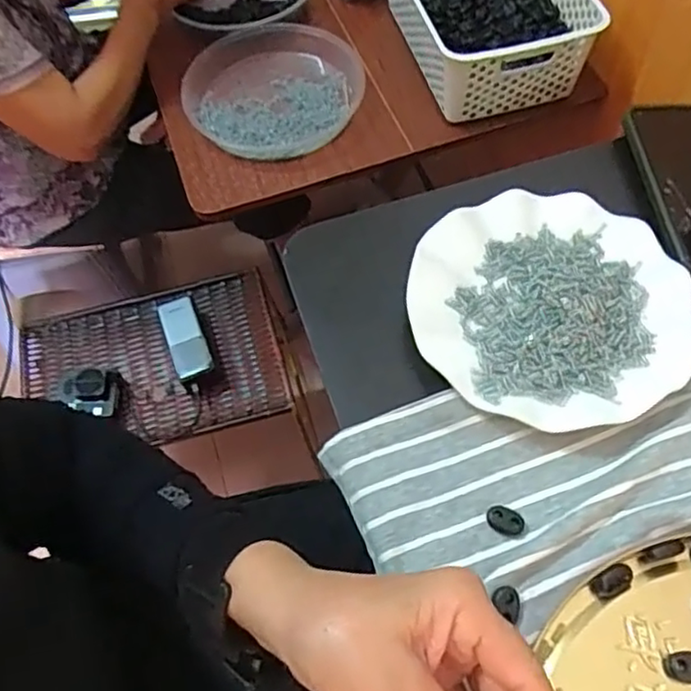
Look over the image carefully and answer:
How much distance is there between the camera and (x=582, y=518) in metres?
0.373

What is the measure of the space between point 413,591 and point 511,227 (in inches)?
11.45

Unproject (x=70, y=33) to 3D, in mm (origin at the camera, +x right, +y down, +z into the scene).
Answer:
(-396, -450, 934)

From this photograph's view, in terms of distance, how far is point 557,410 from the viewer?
0.396 metres

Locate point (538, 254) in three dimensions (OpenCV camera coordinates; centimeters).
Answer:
(13.9, -6.5, 46.2)

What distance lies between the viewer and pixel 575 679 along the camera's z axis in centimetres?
33.9

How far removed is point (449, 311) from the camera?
443 millimetres

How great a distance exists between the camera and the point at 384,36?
94.5 centimetres

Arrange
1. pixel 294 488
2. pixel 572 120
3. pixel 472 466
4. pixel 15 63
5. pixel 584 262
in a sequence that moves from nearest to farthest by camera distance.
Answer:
pixel 472 466 → pixel 584 262 → pixel 294 488 → pixel 15 63 → pixel 572 120

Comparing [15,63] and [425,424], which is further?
[15,63]

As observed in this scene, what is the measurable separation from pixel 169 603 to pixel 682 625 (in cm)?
27.1

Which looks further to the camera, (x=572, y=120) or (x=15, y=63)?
(x=572, y=120)

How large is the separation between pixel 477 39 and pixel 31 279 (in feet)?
2.726

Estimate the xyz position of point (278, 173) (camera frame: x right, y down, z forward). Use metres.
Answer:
(-0.085, -0.218, 0.820)

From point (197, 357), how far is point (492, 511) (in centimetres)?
60.4

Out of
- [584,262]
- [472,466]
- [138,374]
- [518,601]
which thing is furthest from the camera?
[138,374]

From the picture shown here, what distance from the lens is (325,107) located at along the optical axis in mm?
862

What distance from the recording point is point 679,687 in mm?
335

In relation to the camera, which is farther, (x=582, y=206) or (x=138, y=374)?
(x=138, y=374)

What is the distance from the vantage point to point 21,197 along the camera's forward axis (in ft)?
3.108

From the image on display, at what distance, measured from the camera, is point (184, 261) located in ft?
5.202

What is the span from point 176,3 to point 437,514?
2.906 feet

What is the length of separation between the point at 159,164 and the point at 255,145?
31.6 centimetres
